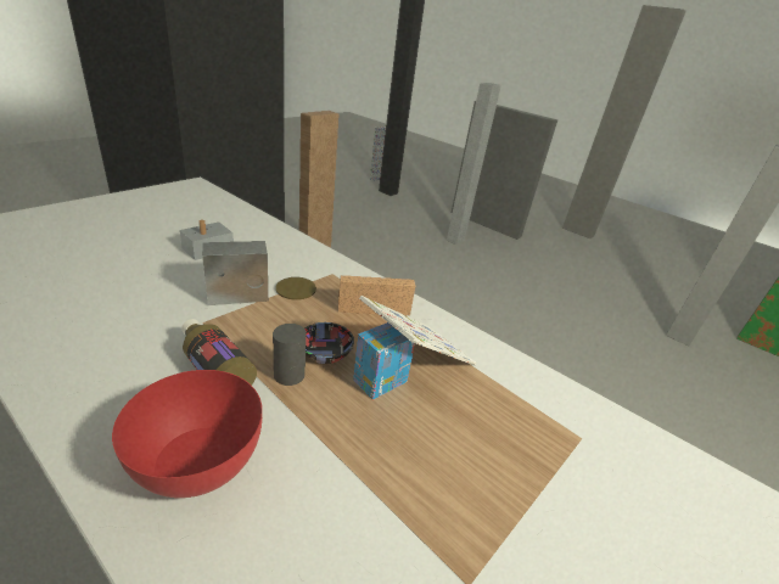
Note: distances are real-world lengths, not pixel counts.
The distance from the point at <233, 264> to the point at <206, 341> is 0.20 meters.
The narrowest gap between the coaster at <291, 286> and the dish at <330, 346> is 0.13 meters.
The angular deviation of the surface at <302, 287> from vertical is 90°.
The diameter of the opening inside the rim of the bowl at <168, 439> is 0.17 meters.
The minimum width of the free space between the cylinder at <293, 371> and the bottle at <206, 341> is 0.03 meters.
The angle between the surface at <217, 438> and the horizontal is 0°.
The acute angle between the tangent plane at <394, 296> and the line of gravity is 0°.
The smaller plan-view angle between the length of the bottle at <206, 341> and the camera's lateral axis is 47°.
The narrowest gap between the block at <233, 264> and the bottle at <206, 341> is 0.10 meters.
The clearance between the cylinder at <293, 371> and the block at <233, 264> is 0.20 meters.
